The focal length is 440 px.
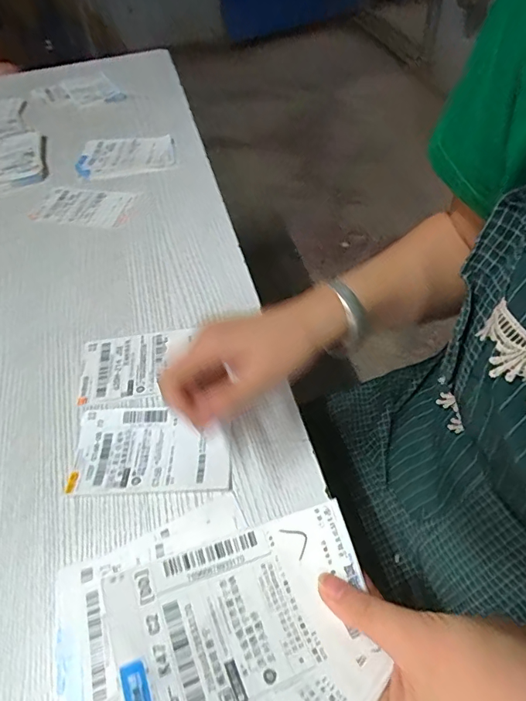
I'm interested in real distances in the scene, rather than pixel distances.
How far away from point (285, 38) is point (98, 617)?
239.7 cm

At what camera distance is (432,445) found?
1.406 feet

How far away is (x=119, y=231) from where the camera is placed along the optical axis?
0.552 m

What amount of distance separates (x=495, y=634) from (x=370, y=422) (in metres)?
0.277

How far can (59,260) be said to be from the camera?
1.712 ft

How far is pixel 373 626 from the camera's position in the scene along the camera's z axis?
8.56 inches

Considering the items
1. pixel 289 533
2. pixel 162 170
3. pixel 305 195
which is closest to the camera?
pixel 289 533

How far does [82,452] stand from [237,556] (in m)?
0.192

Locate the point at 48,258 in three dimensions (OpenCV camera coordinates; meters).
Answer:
(-0.253, -0.108, 0.521)

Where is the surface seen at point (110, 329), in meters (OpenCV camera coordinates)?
(-0.155, -0.021, 0.448)

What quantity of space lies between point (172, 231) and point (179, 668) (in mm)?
457

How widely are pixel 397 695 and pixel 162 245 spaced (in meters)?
0.467

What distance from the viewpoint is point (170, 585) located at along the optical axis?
0.721ft

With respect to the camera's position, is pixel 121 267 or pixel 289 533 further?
pixel 121 267

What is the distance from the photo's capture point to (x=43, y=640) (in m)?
0.291

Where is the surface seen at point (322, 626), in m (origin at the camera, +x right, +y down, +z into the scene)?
(0.031, 0.141, 0.227)

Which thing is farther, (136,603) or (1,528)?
(1,528)

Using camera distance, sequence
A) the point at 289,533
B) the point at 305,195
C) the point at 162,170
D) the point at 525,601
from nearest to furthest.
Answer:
1. the point at 289,533
2. the point at 525,601
3. the point at 162,170
4. the point at 305,195

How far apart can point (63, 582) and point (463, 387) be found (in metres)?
0.310

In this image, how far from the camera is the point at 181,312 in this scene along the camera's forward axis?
0.460 m

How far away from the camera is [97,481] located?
0.353 metres

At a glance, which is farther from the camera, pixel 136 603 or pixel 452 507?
pixel 452 507

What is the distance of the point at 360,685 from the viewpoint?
209 mm
